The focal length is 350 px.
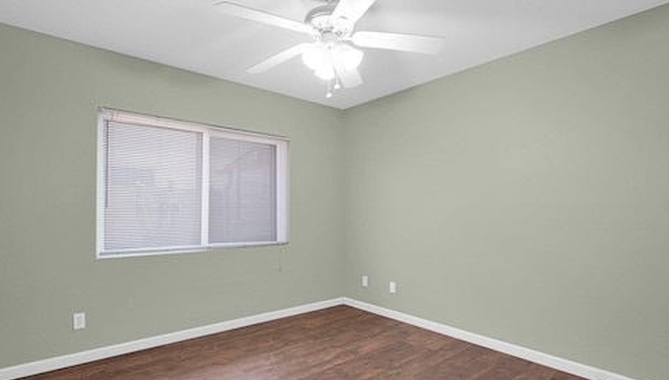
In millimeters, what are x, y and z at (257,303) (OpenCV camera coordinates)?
(-801, 1157, 3497)

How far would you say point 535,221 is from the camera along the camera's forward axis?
2860 mm

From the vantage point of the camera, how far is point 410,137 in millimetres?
3737

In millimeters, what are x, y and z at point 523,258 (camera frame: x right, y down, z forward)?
(1497, 556, 2904)

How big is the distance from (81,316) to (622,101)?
13.5ft

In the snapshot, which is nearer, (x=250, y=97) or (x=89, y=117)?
(x=89, y=117)

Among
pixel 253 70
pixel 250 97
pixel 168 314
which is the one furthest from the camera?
pixel 250 97

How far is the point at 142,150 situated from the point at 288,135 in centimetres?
149

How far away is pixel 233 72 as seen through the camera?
10.5 feet

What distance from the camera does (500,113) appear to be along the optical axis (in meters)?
3.08

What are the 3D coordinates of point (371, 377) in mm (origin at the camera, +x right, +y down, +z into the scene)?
(246, 1324, 2440)

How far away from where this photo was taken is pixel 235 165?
11.8 feet

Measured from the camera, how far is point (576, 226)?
8.71 feet

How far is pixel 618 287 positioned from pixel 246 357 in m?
2.68

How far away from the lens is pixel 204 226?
3290 mm

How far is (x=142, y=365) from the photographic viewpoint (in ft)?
8.15

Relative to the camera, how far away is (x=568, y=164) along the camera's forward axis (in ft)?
8.91

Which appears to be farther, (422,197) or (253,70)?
(422,197)

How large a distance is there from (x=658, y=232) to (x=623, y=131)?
68cm

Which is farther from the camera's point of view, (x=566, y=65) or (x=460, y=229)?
(x=460, y=229)

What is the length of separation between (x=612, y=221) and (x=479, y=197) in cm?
92

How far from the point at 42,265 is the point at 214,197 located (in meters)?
1.45

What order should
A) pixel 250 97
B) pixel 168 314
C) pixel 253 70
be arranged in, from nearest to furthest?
pixel 253 70, pixel 168 314, pixel 250 97
